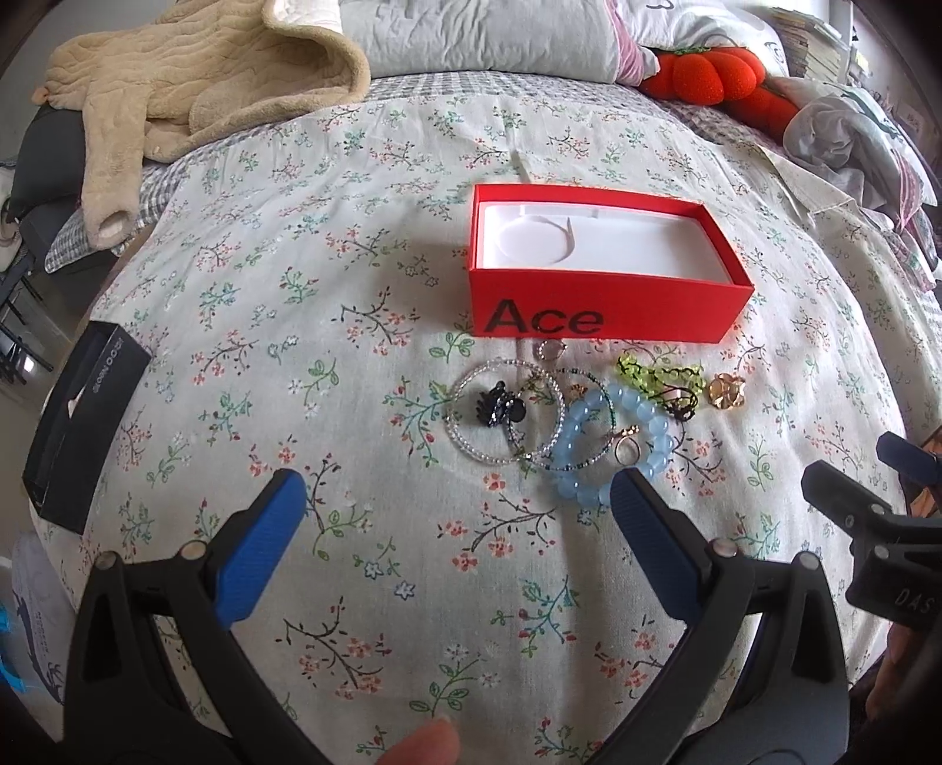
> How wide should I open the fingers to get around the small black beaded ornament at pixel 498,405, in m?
0.026
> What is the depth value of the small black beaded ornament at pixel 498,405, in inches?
7.6
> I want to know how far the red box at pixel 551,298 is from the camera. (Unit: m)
0.193
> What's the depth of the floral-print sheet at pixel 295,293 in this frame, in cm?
26.0
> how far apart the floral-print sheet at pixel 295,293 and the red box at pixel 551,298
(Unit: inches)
7.5
